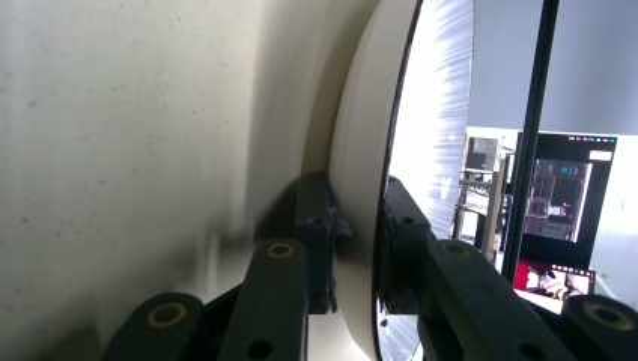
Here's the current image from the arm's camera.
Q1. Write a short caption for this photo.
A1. Robot gripper grasping the rim of a white dish

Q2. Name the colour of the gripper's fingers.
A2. black

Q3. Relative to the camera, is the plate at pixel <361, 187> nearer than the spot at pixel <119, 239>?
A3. Nope.

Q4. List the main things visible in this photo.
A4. gripper fingers, white round dish, pale speckled surface, screens, shelving

